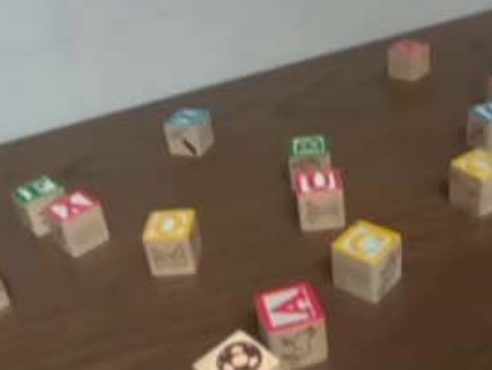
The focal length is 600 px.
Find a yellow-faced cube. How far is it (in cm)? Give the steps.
Position in the image: (172, 243)
Edge pixels: (172, 209), (172, 274)
Size in the image = 274 − 209 = 65 px
Real size ≈ 4.1 cm
Depth = focal length × real size ÷ size in the image = 600 × 4.1 ÷ 65 = 37.8 cm
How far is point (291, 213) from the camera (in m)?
0.427
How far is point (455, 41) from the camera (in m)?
0.673
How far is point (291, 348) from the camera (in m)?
0.299
